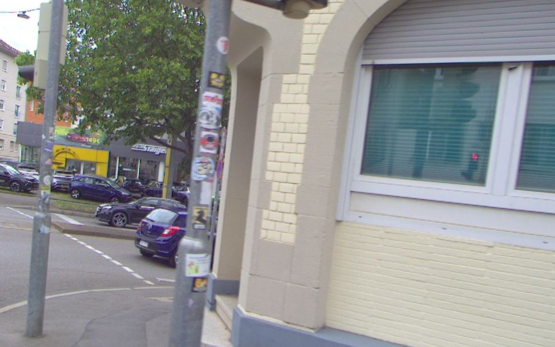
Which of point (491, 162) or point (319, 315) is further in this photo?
point (319, 315)

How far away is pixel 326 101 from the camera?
4.13 m

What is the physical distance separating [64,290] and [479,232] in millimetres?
6891

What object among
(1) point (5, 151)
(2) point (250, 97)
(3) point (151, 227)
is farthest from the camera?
(1) point (5, 151)

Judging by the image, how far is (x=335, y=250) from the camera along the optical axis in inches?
167

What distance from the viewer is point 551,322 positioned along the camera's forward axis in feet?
11.6

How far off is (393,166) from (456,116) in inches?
22.3

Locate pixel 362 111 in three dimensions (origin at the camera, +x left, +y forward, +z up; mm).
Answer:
(-668, 4261, 469)

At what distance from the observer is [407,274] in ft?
13.0

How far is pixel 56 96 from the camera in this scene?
4.91 m

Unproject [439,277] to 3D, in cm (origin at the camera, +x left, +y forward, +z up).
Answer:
(-119, 386, -74)

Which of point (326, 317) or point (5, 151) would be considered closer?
point (326, 317)

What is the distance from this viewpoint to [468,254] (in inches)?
149

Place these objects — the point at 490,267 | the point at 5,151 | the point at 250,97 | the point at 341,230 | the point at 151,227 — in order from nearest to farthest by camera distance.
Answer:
the point at 490,267, the point at 341,230, the point at 250,97, the point at 151,227, the point at 5,151

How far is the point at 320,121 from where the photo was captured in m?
4.12

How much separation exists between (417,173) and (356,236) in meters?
0.65

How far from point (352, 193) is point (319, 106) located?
0.72m

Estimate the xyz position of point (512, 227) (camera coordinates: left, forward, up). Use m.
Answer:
(-1.61, 3.68, -0.37)

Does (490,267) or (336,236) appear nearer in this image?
(490,267)

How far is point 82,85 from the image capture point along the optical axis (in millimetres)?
27174

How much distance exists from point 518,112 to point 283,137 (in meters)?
1.71

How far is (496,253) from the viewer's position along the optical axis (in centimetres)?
369

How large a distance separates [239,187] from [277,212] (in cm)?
153
